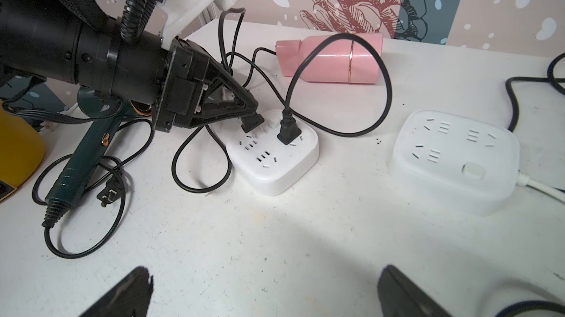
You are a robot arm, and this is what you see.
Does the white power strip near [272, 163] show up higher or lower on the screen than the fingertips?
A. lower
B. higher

B

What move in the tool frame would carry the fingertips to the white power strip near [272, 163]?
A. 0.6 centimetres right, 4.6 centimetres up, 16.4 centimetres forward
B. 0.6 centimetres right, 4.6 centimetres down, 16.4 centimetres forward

B

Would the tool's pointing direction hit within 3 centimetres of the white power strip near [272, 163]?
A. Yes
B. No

B

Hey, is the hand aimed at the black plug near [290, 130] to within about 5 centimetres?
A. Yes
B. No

A

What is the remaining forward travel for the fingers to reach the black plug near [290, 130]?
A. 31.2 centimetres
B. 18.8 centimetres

B

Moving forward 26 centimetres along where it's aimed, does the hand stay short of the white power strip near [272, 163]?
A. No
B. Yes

A

